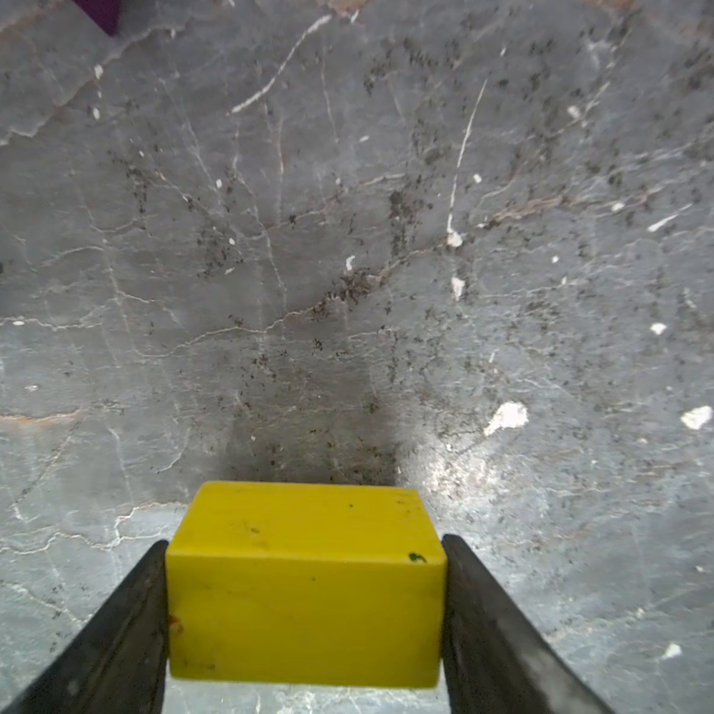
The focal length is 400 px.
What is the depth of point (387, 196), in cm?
10.6
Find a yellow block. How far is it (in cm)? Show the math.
Position in the image: (306, 571)
Edges: (166, 578), (444, 589)
Apparent span = sqrt((444 - 166)**2 + (589 - 578)**2) = 278 px
Actual span ~ 5.4 cm
Depth = focal length * actual span / apparent span = 400 * 5.4 / 278 = 7.8 cm
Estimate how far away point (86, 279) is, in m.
0.114
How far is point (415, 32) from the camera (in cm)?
9.9
